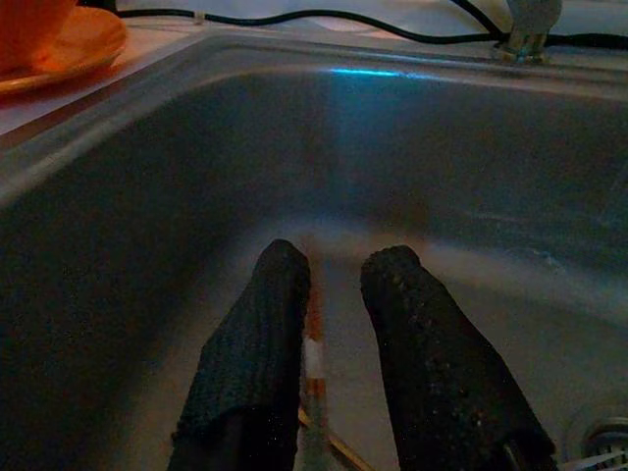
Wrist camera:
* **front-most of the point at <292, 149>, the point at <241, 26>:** point at <292, 149>
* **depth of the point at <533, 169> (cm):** 30.7
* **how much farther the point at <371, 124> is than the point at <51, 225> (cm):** 14.2
